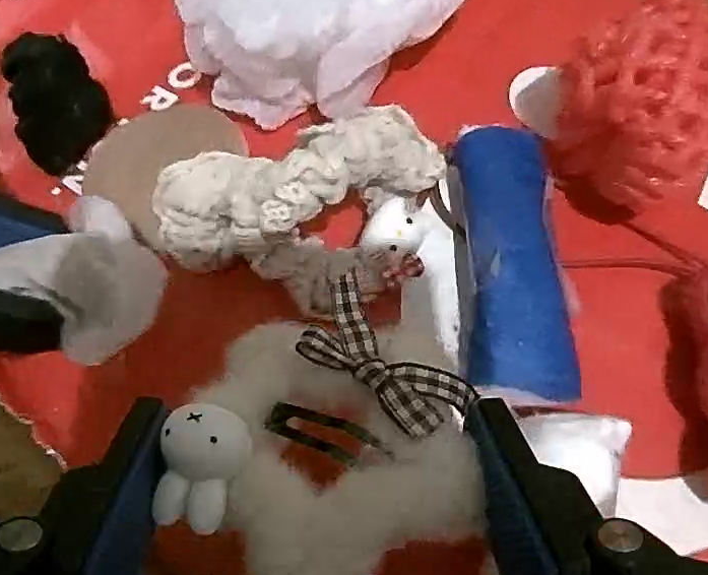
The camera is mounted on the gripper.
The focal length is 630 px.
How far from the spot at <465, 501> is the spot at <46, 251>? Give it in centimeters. About 10 cm apart.
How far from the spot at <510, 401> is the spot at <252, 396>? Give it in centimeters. About 6 cm apart.
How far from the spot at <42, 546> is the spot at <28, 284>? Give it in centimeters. About 8 cm apart.
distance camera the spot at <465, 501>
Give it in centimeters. Roughly 10 cm.
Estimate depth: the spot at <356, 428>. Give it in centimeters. Depth: 11 cm.
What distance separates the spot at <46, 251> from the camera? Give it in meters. Roughly 0.13 m from the viewpoint.
